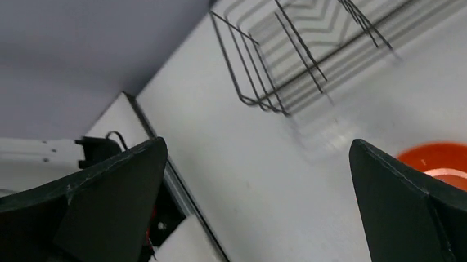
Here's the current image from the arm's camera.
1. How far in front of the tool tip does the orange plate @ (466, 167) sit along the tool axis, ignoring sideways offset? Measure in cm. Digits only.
8.4
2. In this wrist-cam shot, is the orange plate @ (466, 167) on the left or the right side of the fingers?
right
